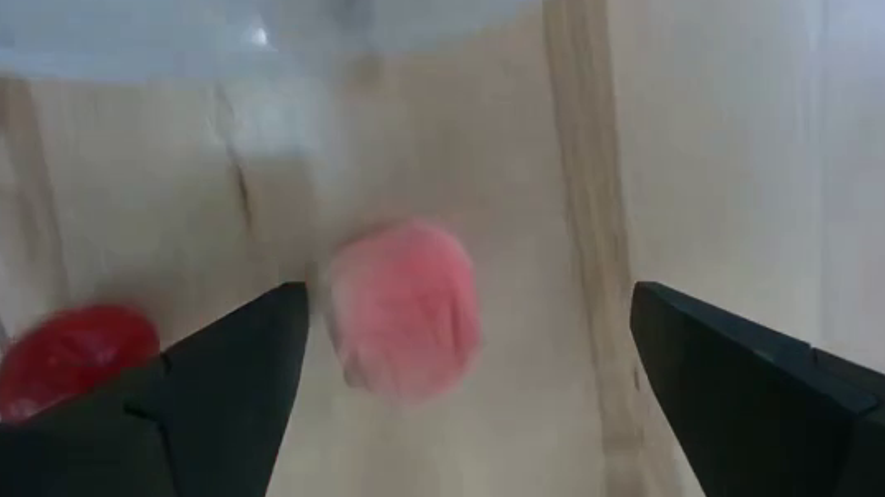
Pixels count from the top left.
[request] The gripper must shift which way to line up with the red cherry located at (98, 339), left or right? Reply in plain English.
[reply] With respect to the fingers, the red cherry located at (98, 339) is located on the left.
